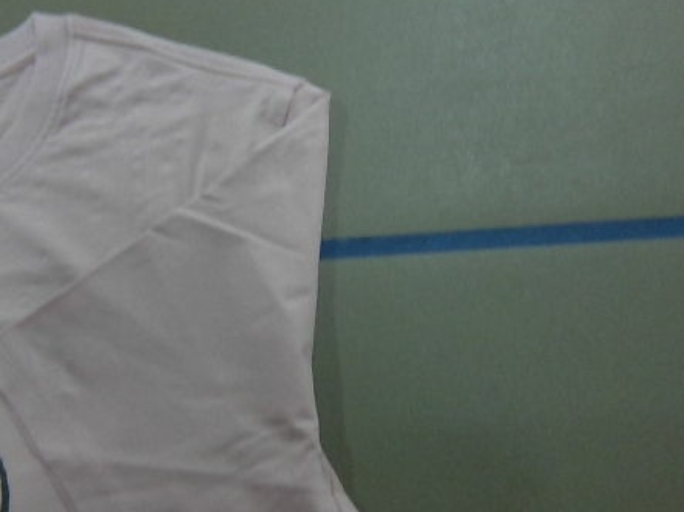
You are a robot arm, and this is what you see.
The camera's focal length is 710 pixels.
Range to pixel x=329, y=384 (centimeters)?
roughly 30.8 cm
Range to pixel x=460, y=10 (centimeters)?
roughly 36.4 cm
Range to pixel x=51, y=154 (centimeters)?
roughly 34.6 cm
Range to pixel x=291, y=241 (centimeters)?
roughly 32.6 cm
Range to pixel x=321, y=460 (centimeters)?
roughly 29.7 cm
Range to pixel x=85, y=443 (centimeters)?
roughly 30.1 cm
